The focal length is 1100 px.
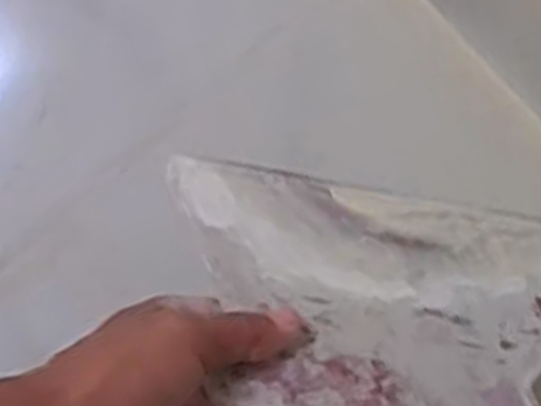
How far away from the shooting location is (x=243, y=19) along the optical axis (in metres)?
0.64

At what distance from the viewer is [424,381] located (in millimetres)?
458

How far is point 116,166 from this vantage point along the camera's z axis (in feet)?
2.09

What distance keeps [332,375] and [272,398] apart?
0.03 meters

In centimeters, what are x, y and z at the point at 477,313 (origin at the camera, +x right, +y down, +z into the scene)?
(9.1, 4.8, 48.0)

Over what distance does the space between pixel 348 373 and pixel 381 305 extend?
3.8 centimetres

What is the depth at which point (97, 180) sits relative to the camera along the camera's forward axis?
0.64 metres

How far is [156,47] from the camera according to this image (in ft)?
2.11

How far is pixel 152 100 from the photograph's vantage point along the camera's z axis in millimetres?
639

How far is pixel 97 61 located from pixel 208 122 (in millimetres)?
72

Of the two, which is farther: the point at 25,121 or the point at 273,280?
the point at 25,121

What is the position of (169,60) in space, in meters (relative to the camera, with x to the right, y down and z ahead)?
(-0.058, -0.082, 0.640)

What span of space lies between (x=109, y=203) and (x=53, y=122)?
5.7 centimetres

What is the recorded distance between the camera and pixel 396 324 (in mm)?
474

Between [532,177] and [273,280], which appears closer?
[273,280]

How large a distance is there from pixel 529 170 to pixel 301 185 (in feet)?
0.49

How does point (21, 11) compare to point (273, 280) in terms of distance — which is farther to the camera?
point (21, 11)

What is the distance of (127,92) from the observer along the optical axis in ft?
2.10

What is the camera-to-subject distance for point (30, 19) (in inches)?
25.47

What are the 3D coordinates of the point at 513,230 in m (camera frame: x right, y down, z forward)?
(0.114, 0.013, 0.513)

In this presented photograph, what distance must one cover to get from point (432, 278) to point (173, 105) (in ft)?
0.71
